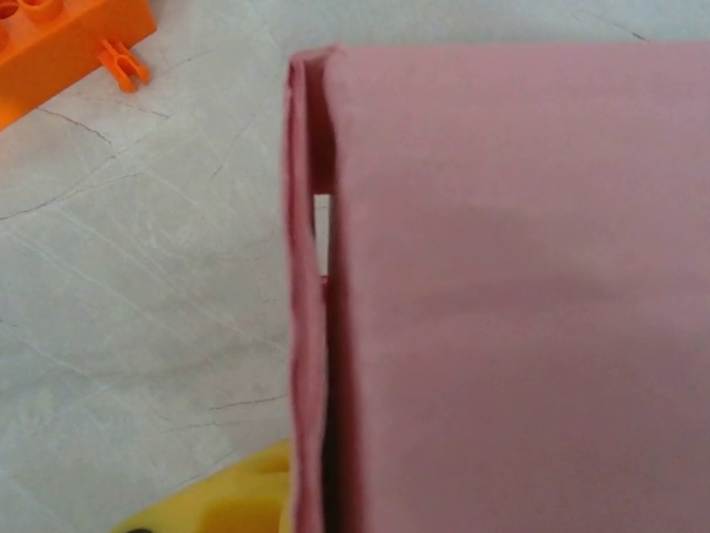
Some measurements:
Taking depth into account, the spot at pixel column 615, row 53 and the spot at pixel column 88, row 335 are 17.0 centimeters apart.
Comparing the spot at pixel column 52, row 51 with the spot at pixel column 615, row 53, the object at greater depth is the spot at pixel column 615, row 53.
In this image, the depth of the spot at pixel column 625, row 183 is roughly 14.5 centimeters.
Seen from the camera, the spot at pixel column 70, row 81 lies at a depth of 14.8 centimeters.
